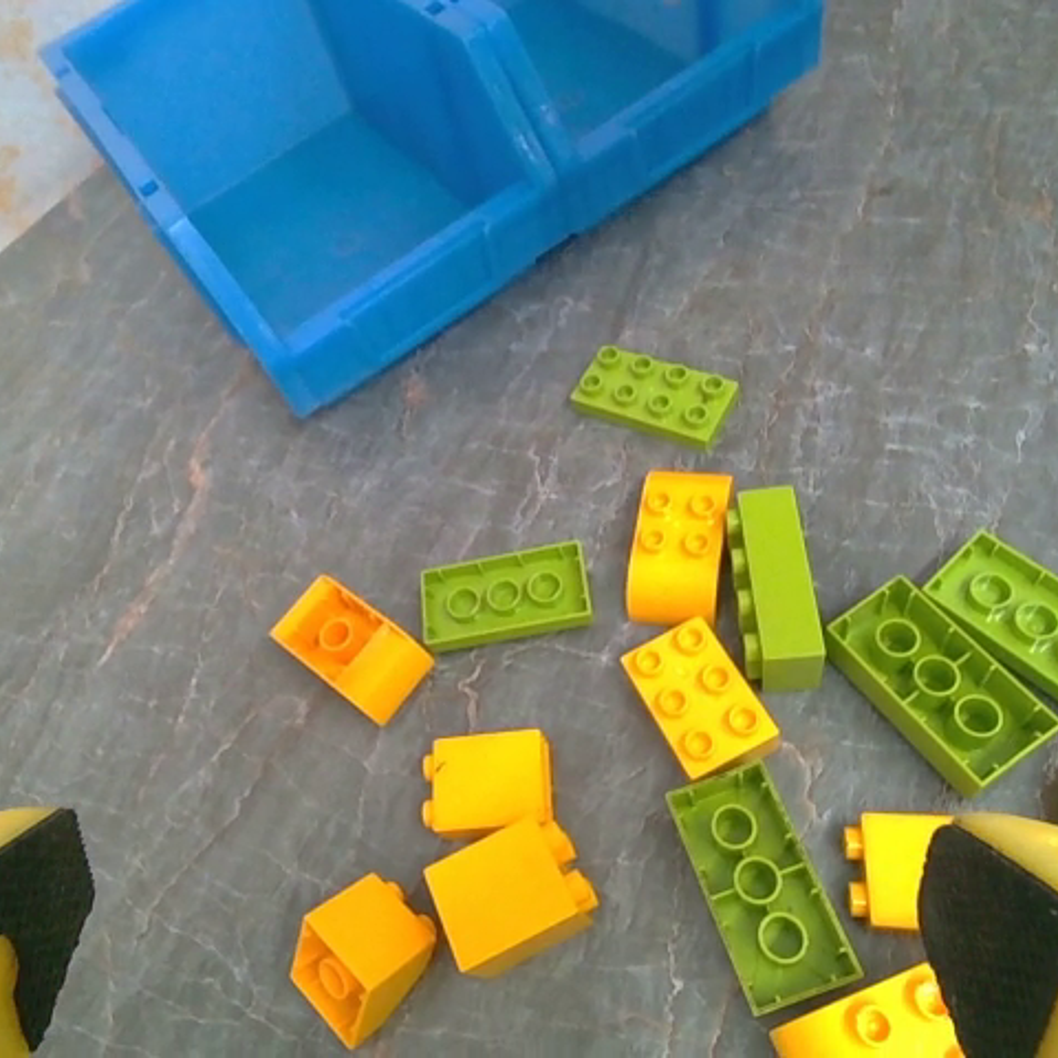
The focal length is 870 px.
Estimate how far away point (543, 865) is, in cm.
25.7
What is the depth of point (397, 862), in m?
0.30
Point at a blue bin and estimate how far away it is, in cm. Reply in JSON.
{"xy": [336, 164], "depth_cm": 51.1}
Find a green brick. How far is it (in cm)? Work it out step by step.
Location: (785, 942)
Edges: (711, 907), (811, 866)
Span in the image = sqrt((811 - 711)^2 + (907 - 866)^2) = 108 px
Physical span ≈ 3.2 cm
Distance = focal length * physical span / span in the image = 870 * 3.2 / 108 = 25.8 cm
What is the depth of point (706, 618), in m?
0.31
